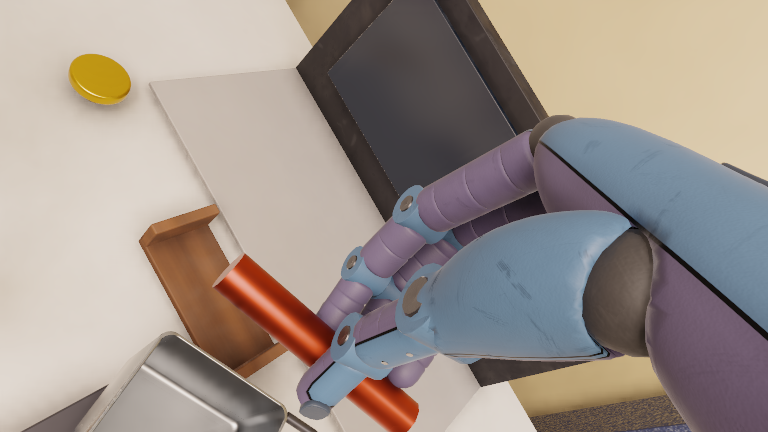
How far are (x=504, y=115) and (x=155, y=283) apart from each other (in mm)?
430

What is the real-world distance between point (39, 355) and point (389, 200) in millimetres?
460

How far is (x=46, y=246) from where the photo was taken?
1.507 ft

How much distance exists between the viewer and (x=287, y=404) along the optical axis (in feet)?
1.788

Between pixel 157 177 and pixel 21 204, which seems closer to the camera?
pixel 21 204

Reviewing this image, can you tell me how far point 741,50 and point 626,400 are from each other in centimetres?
68.7

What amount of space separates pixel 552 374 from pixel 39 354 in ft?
3.226

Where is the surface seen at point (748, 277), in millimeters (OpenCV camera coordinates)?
(48, 8, 64)

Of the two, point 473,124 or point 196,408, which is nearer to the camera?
point 196,408

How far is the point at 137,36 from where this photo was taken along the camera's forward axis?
0.621m

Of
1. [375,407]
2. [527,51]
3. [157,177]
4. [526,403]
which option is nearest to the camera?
[375,407]

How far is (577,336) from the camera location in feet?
0.282

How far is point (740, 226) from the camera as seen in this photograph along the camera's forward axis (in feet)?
0.230

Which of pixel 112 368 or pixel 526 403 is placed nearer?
pixel 112 368

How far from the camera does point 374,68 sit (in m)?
0.667

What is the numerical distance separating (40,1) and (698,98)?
3.031 ft

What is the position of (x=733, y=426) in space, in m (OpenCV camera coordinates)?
(0.044, 0.026, 0.061)

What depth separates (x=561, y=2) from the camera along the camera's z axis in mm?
860

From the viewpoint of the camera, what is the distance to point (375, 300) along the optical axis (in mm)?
191

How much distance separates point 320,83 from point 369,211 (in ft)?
0.688

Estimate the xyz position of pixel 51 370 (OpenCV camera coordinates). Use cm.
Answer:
(-28.8, 13.4, 42.3)

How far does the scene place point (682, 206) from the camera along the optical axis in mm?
79

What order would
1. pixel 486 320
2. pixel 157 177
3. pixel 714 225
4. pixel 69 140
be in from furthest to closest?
pixel 157 177 → pixel 69 140 → pixel 486 320 → pixel 714 225
